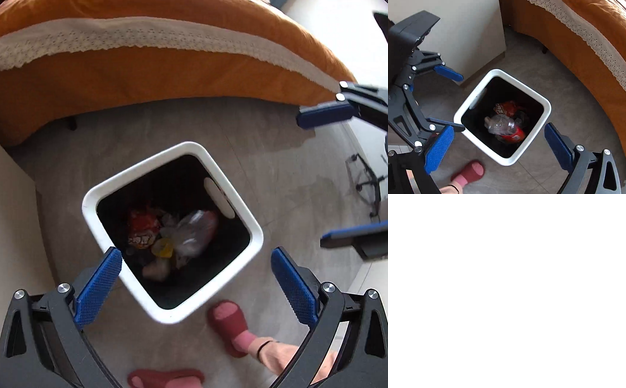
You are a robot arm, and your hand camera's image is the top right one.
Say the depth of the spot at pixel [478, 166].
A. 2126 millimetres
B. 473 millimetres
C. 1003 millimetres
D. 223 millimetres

B

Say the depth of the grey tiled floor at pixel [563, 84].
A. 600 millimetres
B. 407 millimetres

A

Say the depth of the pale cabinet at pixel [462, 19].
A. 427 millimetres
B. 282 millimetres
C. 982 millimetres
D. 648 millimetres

B

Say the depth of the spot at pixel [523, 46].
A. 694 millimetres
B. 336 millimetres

A

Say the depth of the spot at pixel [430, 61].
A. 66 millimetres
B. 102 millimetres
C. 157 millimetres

C

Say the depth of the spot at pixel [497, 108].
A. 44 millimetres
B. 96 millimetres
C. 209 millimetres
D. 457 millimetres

D

